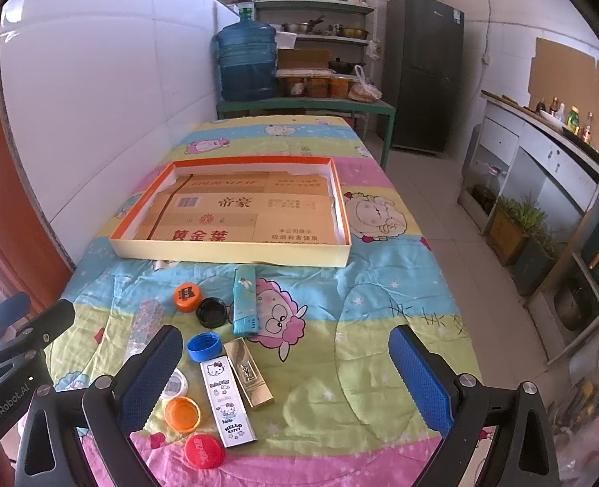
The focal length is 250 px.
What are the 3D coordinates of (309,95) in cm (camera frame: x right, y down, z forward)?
(5.3, -68.9, 102.9)

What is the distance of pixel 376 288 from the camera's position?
0.260 m

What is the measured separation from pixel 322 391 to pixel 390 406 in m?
0.059

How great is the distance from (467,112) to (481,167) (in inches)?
36.30

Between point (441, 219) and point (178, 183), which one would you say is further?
point (441, 219)

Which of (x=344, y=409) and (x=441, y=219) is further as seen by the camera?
(x=441, y=219)

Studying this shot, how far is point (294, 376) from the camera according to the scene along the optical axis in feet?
0.617

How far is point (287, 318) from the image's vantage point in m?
0.230

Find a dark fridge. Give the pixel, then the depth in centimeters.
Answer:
[423,73], 151.2 centimeters

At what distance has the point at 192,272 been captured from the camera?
26.5 centimetres

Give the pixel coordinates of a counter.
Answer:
[558,158]

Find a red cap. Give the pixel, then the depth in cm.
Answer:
(204, 451), 12.5 cm

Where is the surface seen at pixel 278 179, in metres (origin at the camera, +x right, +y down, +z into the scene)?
(-0.035, -0.110, 0.419)

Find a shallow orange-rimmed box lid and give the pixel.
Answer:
[231, 251]

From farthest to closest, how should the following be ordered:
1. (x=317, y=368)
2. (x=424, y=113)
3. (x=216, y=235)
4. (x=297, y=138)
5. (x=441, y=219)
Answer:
(x=424, y=113)
(x=441, y=219)
(x=297, y=138)
(x=216, y=235)
(x=317, y=368)

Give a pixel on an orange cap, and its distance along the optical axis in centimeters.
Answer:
(188, 296), 22.9 centimeters

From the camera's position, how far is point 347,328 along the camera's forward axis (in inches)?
8.82

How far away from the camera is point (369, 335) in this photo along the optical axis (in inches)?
8.59

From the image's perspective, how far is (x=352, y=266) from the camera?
280mm

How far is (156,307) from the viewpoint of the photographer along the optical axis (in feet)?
0.703

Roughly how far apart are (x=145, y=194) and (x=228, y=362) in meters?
0.299

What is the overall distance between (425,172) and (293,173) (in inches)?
65.11
